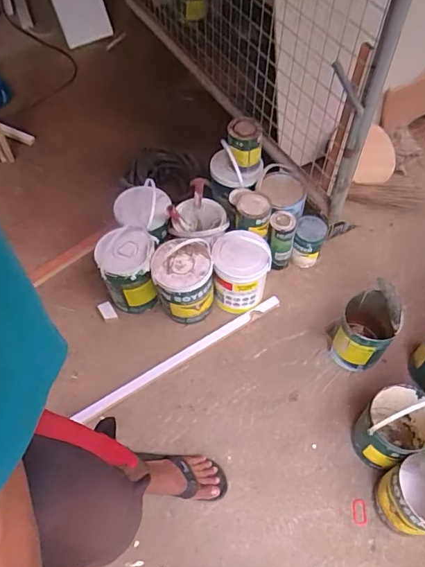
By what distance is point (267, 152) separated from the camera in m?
1.546

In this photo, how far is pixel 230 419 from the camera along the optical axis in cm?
126.5

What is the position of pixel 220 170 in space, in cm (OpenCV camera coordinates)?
(3.0, -36.3, 154.1)

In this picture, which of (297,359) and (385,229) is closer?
(297,359)

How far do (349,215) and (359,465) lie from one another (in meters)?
0.867

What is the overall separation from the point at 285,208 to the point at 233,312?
359 mm

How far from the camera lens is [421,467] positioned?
108.0 cm

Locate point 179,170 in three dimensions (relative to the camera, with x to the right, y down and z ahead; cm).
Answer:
(-11.7, -40.3, 171.9)

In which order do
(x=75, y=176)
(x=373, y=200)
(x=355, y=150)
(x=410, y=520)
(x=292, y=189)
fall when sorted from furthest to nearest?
1. (x=75, y=176)
2. (x=373, y=200)
3. (x=292, y=189)
4. (x=355, y=150)
5. (x=410, y=520)

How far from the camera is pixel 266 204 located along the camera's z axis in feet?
4.489

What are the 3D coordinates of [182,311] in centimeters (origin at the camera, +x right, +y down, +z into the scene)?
(-8.8, 8.9, 137.9)

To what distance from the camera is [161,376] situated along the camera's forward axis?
1344 millimetres

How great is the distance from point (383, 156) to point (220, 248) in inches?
29.89

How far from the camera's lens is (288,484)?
1152mm

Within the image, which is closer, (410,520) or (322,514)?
(410,520)

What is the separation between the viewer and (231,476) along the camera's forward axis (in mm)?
1161

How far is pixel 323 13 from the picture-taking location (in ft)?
3.907

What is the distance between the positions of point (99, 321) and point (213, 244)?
1.440ft

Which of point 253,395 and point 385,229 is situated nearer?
point 253,395

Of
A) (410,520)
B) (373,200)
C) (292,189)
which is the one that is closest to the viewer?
(410,520)

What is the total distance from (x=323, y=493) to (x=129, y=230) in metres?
0.908

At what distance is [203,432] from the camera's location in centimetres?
124.6

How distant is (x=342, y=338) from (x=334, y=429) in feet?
0.848
